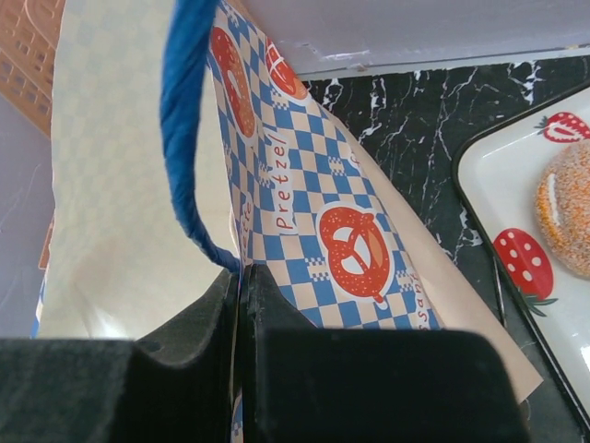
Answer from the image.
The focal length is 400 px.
[request] Out of the pinkish roll at pixel (585, 208) and the point at (312, 275), which is closer in? Answer in a sentence.
[reply] The point at (312, 275) is nearer.
[request] Looking at this photo, is the point at (531, 37) or the strawberry-print tray at pixel (560, 312) farther from where the picture was taken? Tell me briefly.
[reply] The point at (531, 37), I'd say.
[request] From the camera, how far is the point at (454, 190)? (in mm) Tell me briefly.
[reply] Depth: 420 mm.
[request] Can you tell how far the point at (431, 82) is from the camera? (in mm) Tell me briefly.
[reply] Around 469 mm.
